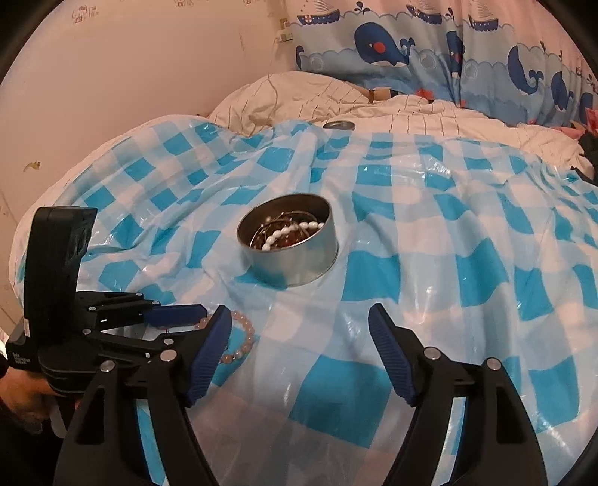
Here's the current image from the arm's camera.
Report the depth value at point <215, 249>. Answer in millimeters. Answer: That's 260 millimeters.
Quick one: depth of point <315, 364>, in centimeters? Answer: About 14.2 centimeters.
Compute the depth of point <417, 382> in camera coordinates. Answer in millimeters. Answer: Point <417, 382> sits about 63 millimeters away.
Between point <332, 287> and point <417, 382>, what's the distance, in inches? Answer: Roughly 5.4 inches.
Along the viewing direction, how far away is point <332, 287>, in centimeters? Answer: Approximately 19.9 centimeters.
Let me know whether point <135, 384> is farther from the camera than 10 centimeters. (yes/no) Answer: no
